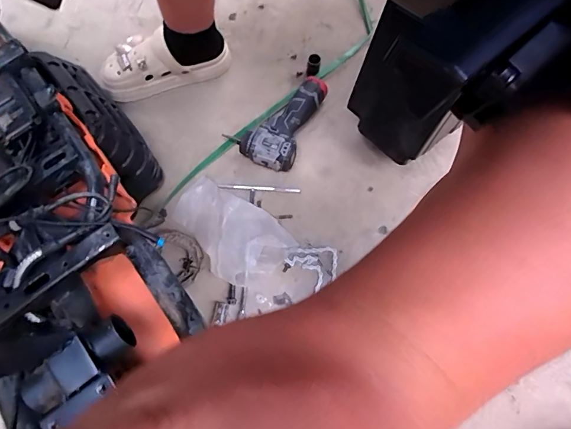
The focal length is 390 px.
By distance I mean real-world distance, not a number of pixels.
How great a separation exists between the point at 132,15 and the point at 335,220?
27.15 inches

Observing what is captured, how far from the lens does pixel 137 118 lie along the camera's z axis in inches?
31.35

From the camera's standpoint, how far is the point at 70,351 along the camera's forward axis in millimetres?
350

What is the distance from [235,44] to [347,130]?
12.64 inches

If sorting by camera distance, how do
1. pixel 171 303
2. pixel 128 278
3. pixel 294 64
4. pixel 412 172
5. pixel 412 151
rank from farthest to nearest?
pixel 294 64 > pixel 412 172 > pixel 412 151 > pixel 128 278 > pixel 171 303

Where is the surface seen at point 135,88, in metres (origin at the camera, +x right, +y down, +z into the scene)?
(-0.307, -0.257, 0.793)

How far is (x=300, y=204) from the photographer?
0.743m

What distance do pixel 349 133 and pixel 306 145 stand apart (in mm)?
93

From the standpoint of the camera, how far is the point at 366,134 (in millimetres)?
712

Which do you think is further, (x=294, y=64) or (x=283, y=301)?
(x=294, y=64)

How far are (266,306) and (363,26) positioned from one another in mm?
644

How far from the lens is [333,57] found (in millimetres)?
854

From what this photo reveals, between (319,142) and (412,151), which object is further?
(319,142)

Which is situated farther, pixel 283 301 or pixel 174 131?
pixel 174 131

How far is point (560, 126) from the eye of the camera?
0.375 ft

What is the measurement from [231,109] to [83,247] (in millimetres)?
500

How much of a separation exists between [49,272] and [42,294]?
0.023 m

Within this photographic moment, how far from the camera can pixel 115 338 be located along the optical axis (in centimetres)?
36.5

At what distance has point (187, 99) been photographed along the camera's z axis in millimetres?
829

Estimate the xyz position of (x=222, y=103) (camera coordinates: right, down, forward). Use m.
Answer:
(-0.135, -0.236, 0.828)

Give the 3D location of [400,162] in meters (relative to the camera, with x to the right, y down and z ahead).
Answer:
(0.204, -0.092, 0.697)

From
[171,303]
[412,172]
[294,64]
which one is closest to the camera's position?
[171,303]

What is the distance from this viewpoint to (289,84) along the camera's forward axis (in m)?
0.837
